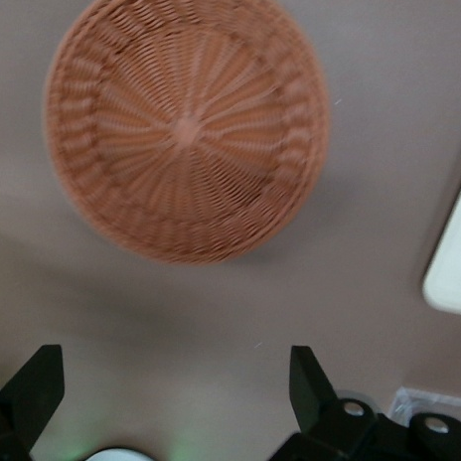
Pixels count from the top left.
How much more forward travel do the fingers need to be level with the basket at (187,113)? (Unit: millimeters) Digits only.
297

up or down, gripper frame, gripper line to the basket at (187,113), how far
(Unit: millimeters)
up by 134

